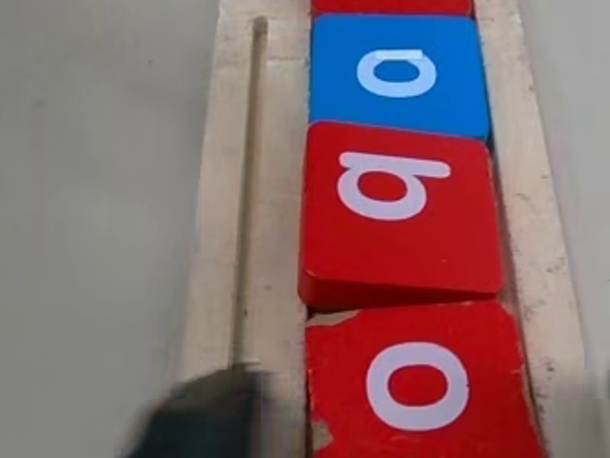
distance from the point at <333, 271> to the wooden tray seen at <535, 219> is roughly 38 millimeters
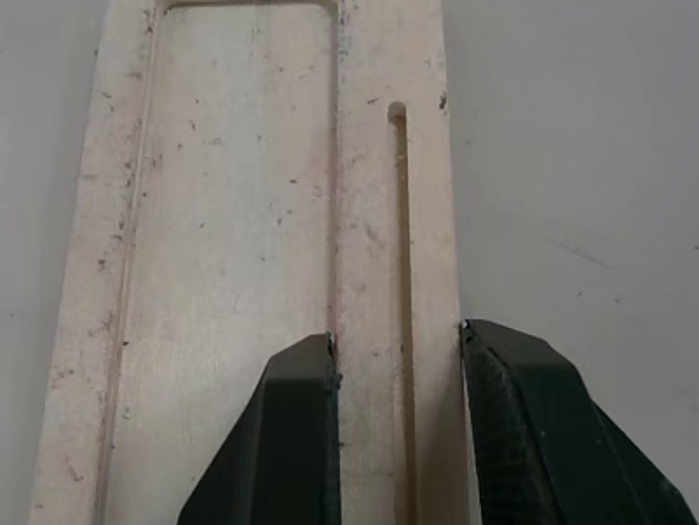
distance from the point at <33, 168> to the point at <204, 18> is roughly 42 millimeters
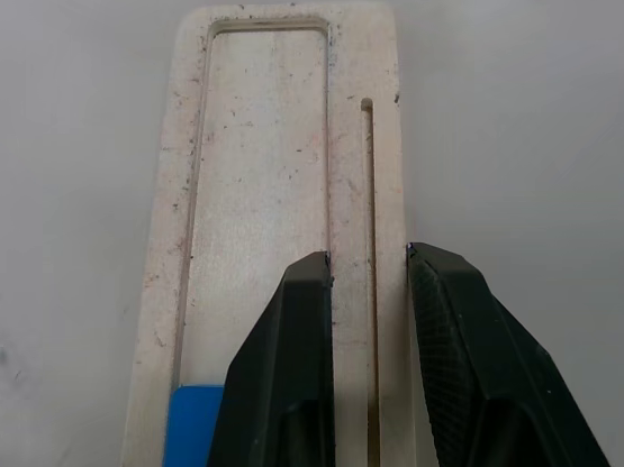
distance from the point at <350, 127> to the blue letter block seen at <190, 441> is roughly 82 millimeters
